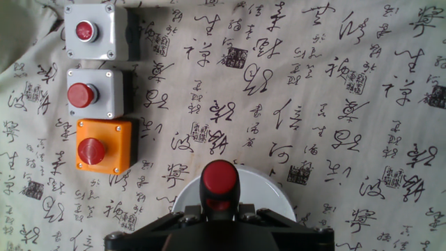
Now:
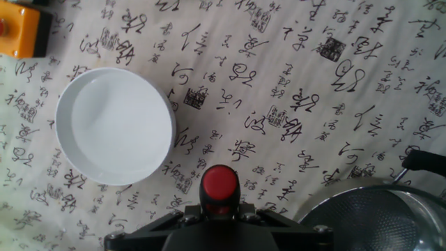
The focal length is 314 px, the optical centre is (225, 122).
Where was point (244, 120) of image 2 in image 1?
[359, 188]
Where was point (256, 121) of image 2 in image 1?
[371, 187]
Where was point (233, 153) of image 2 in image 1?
[351, 225]
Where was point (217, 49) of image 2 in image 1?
[314, 120]
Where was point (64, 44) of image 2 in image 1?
[155, 146]
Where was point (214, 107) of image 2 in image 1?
[322, 179]
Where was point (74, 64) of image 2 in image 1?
[167, 163]
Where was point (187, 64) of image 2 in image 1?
[285, 141]
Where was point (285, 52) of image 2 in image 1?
[389, 109]
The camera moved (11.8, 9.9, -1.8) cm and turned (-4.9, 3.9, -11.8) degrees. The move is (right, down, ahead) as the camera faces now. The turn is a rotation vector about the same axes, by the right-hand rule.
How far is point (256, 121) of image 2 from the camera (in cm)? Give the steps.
In image 1: (371, 187)
Lens distortion: small
Corrected for the turn = (371, 187) rotated by (4.9, -3.9, 11.8) degrees = (331, 183)
Shift in x = 331 - 256 = 75 px
Pixels from centre = 331 - 225 = 106 px
Depth = (focal length * move right - pixels from centre * move ahead) / shift = (314 * 11.8 - 106 * (-1.8)) / 75 = (3705.2 - (-190.8)) / 75 = 3896 / 75 = 51.9 cm
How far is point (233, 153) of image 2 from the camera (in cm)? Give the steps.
In image 1: (351, 225)
Lens distortion: small
Corrected for the turn = (351, 225) rotated by (4.9, -3.9, 11.8) degrees = (304, 214)
Shift in x = 304 - 233 = 71 px
Pixels from centre = 304 - 225 = 79 px
Depth = (focal length * move right - pixels from centre * move ahead) / shift = (314 * 11.8 - 79 * (-1.8)) / 71 = (3705.2 - (-142.2)) / 71 = 3847.4 / 71 = 54.2 cm
